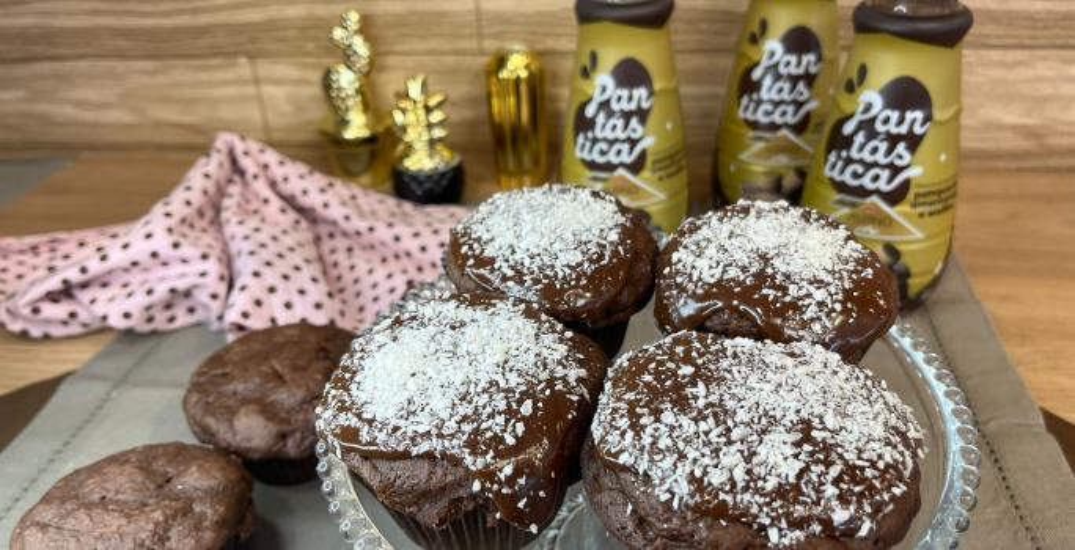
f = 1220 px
Is the point at (931, 230) further back in the scene than the chocolate muffin located at (774, 280)? (Y/N)
Y

Is the point at (244, 263) further back in the scene than the point at (541, 269)? (Y/N)
Y

the depth at the point at (951, 296), in mm? Tell me briefly.
It's roughly 511 mm from the lens.

